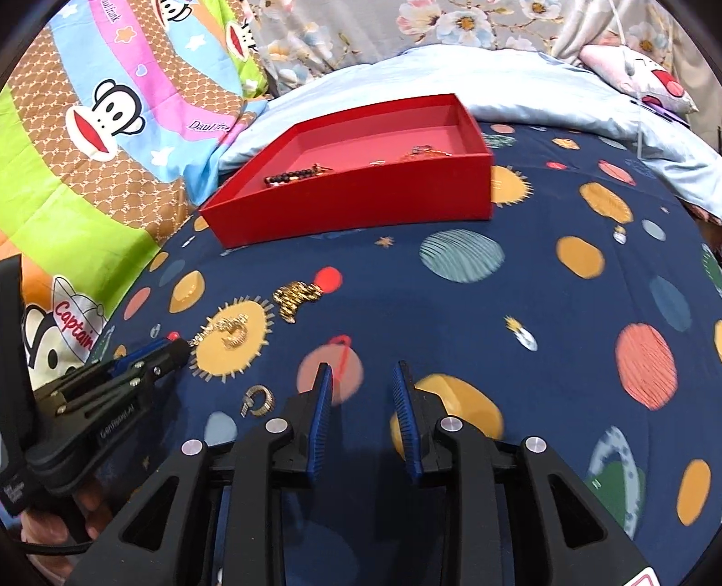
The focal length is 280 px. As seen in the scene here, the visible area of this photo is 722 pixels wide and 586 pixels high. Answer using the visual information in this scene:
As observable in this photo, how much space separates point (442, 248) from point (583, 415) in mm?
126

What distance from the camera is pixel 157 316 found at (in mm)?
222

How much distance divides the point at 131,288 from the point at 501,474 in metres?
0.435

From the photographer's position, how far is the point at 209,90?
0.526 meters

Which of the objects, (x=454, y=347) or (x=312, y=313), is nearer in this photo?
(x=454, y=347)

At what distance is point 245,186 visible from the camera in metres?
0.278

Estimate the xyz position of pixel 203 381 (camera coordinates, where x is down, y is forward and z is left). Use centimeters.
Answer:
(5.7, 15.7, 10.3)

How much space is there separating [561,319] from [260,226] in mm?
225

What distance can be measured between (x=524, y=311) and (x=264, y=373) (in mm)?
146

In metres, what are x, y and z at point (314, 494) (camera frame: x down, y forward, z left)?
(0.088, 0.099, 0.021)

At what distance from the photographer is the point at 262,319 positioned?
0.179 metres

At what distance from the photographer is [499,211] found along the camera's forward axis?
0.183m

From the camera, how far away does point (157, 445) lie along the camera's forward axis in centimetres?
13.0

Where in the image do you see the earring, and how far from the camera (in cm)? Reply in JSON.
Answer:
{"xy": [259, 400], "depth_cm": 13.8}

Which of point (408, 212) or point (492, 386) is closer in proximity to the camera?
point (492, 386)

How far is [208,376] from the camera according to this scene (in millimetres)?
158

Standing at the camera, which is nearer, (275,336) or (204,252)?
(275,336)

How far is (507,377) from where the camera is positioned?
0.111 m
